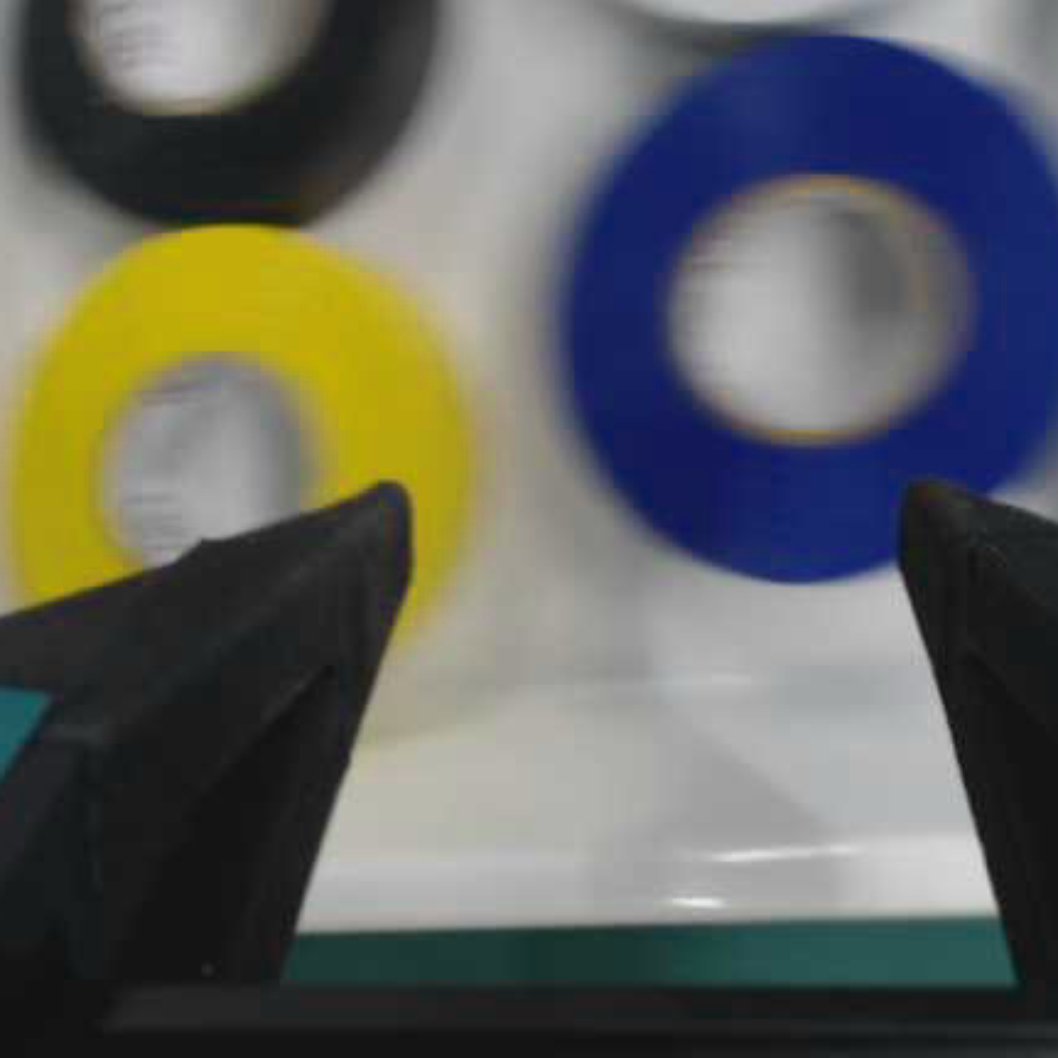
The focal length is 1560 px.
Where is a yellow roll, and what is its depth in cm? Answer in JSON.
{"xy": [231, 430], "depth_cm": 25.3}
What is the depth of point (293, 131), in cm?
23.3
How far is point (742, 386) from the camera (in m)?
0.218
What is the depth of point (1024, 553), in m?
0.132
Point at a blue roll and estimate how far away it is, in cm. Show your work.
Location: (821, 298)
Edge pixels: (596, 455), (1041, 150)
Size in pixels = sqrt((1041 - 596)^2 + (455 - 150)^2) = 539 px
Real size: about 7.1 cm
Distance = focal length * real size / size in pixels = 1560 * 7.1 / 539 = 20.5 cm
